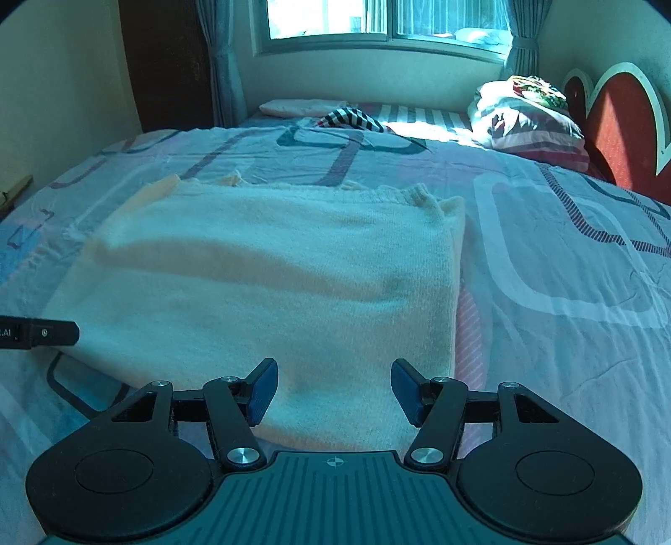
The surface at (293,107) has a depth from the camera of 1.605m.
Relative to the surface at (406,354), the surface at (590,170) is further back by 0.838m.
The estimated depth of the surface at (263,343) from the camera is 0.203m.
